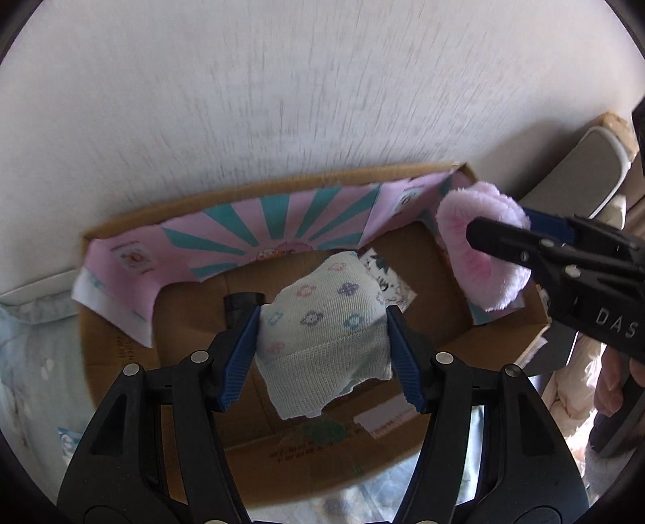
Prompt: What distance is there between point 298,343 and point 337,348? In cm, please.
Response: 1.6 cm

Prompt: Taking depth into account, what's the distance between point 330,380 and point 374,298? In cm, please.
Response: 4.0 cm

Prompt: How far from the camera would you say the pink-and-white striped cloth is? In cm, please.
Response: This image doesn't seem to have a pink-and-white striped cloth in it.

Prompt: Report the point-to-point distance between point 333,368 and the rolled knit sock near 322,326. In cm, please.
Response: 1.9 cm

